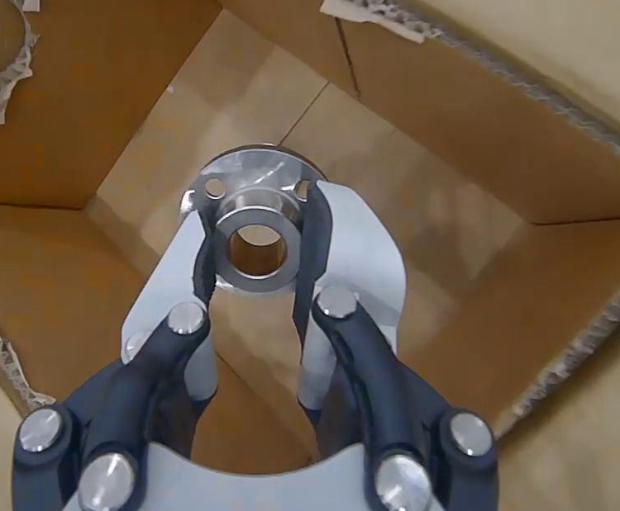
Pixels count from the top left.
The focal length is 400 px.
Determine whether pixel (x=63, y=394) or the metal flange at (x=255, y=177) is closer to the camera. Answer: The metal flange at (x=255, y=177)
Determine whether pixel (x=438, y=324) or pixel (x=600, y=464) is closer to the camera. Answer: Pixel (x=600, y=464)
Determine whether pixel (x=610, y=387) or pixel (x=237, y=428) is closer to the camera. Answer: Pixel (x=610, y=387)
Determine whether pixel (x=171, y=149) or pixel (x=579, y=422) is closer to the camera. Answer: Pixel (x=579, y=422)
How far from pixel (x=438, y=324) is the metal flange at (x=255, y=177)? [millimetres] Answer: 198 mm
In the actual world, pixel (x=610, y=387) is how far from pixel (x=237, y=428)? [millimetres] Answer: 216 mm
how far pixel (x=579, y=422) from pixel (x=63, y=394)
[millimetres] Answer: 218 mm
